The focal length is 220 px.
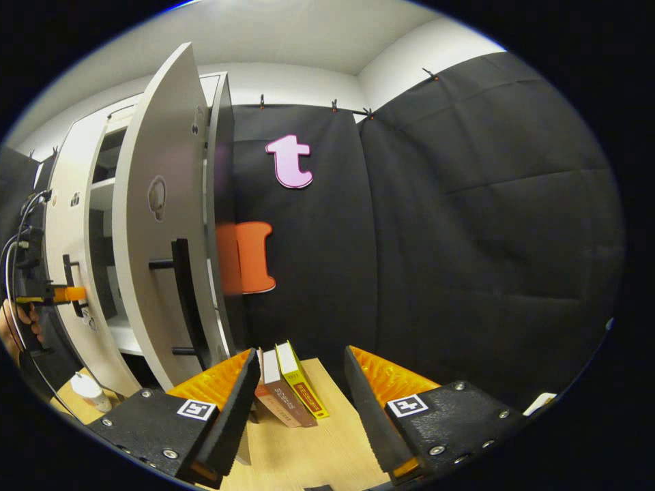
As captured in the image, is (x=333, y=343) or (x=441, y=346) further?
(x=333, y=343)

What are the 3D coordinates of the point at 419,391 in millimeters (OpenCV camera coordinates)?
(48, 79, 77)

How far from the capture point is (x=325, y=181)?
3.185ft

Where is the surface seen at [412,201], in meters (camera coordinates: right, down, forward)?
(0.357, -0.206, 0.846)

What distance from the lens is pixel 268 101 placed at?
1094mm

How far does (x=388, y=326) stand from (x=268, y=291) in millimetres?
601

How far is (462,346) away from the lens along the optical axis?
1.994ft

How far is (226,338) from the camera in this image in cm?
38.5

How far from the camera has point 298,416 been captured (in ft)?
1.430

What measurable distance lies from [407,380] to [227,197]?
2.026 feet

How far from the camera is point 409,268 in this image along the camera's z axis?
2.876 ft

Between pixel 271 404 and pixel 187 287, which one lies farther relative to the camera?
pixel 271 404

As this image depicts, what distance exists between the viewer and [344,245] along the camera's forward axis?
0.986 metres

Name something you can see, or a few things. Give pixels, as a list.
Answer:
- wooden floor (325, 442)

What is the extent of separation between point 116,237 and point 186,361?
0.176m

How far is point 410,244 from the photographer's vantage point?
0.866m

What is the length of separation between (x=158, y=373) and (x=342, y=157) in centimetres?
110.6

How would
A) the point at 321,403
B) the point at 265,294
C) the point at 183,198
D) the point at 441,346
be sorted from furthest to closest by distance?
the point at 265,294 → the point at 441,346 → the point at 321,403 → the point at 183,198
